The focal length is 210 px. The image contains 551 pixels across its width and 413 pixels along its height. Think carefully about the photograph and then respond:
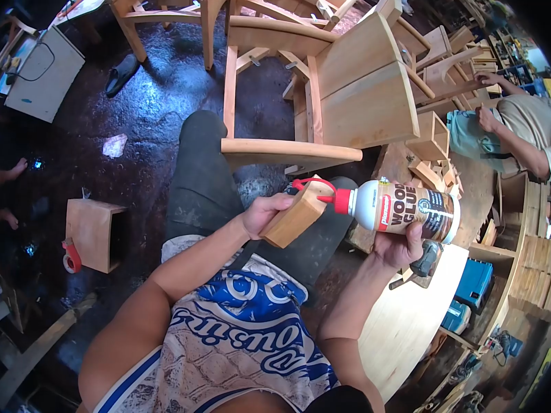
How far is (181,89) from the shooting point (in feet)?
3.158

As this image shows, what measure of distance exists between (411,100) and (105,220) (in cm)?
116.3

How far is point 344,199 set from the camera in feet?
0.923

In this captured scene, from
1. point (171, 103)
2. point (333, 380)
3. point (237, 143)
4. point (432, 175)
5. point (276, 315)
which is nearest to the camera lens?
point (333, 380)

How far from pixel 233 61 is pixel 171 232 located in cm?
58.1

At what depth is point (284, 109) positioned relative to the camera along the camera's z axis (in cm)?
110.4

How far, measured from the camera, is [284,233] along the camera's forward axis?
0.333 metres

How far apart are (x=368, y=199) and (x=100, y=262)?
1.072 meters

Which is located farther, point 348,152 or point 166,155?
point 166,155

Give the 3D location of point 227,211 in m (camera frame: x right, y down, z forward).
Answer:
(-0.114, 0.012, 0.492)

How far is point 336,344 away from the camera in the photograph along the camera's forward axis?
34.8 cm

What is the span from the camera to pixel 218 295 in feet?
1.174

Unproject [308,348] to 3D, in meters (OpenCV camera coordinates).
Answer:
(0.061, 0.241, 0.299)

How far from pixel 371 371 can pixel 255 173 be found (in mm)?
1719

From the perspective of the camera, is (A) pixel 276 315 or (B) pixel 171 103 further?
(B) pixel 171 103

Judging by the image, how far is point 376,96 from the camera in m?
0.450

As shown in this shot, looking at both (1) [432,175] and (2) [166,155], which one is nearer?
(1) [432,175]

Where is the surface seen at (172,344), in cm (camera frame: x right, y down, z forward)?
(-11.3, 15.4, 17.8)

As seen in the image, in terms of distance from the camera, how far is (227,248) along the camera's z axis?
1.243 feet

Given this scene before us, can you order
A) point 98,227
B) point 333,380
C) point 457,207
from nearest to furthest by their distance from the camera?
1. point 457,207
2. point 333,380
3. point 98,227

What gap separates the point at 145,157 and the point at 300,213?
0.972 metres

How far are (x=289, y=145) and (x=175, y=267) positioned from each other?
367mm

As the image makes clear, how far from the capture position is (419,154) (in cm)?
67.2
